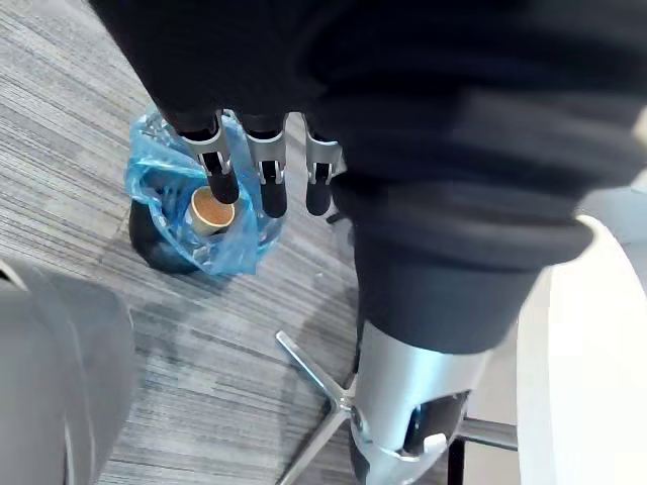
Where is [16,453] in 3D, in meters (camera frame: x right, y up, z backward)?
(-0.142, -0.090, -0.133)

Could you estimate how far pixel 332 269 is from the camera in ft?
2.80

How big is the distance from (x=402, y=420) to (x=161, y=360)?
62.0cm

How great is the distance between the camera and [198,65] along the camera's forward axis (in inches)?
2.93

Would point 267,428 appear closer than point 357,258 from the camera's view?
No

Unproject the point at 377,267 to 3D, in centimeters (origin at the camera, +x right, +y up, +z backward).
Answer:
(1.0, -0.3, -6.7)

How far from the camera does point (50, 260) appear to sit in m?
0.50

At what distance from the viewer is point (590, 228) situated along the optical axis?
64mm

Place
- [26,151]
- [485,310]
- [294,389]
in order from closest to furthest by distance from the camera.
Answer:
[485,310] → [26,151] → [294,389]

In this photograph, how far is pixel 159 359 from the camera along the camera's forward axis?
56.9 cm

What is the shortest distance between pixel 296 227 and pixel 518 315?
29.75 inches

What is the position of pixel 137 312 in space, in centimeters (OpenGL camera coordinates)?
(-35.6, -11.1, -56.1)

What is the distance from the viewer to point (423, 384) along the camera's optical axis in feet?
0.23

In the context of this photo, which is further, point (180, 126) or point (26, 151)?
point (26, 151)

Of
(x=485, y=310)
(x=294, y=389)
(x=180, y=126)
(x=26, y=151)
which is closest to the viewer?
(x=485, y=310)

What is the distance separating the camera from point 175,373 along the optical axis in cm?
58.3

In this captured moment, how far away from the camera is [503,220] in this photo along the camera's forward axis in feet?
0.18

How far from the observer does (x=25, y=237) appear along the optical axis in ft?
1.59

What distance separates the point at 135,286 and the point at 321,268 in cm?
42.6

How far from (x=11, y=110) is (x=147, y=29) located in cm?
69.2

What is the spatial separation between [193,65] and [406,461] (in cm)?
11.2

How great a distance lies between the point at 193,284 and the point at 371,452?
2.067ft
